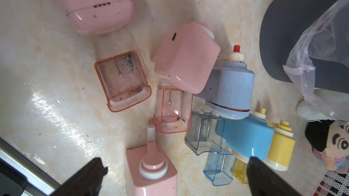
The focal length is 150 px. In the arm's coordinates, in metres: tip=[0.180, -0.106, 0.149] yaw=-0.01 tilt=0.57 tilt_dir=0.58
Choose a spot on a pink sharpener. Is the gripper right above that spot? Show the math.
Pink sharpener: pixel (152, 178)
Where the gripper would land: (128, 104)
Offset right in the image ≈ 0.009 m
Offset up in the image ≈ -0.066 m
Image right, in the arm's axes = (cos(yaw), sin(yaw)) = (cos(-0.01), sin(-0.01)) = (1.000, -0.010)
Image up, in the arm's axes = (-sin(yaw), cos(yaw)) = (0.010, 1.000)
Move = offset right * image right + offset up * image up = 0.009 * (1.000, -0.010) + (-0.066) * (0.010, 1.000) = (0.008, -0.066) m
Target = tip + move = (0.180, -0.106) + (0.008, -0.066) = (0.188, -0.172) m
Distance to move = sqrt(0.008^2 + (-0.066)^2) = 0.066 m
Lined up (within 0.02 m)? 0.066 >= 0.02, so no
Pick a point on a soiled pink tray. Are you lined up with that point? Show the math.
Soiled pink tray: pixel (122, 80)
Where the gripper would land: (128, 104)
Offset right in the image ≈ -0.006 m
Offset up in the image ≈ 0.032 m
Image right, in the arm's axes = (cos(yaw), sin(yaw)) = (cos(-0.01), sin(-0.01)) = (1.000, -0.010)
Image up, in the arm's axes = (-sin(yaw), cos(yaw)) = (0.010, 1.000)
Move = offset right * image right + offset up * image up = -0.006 * (1.000, -0.010) + 0.032 * (0.010, 1.000) = (-0.006, 0.032) m
Target = tip + move = (0.180, -0.106) + (-0.006, 0.032) = (0.174, -0.074) m
Distance to move = sqrt((-0.006)^2 + 0.032^2) = 0.033 m
Lined up (within 0.02 m)? 0.033 >= 0.02, so no
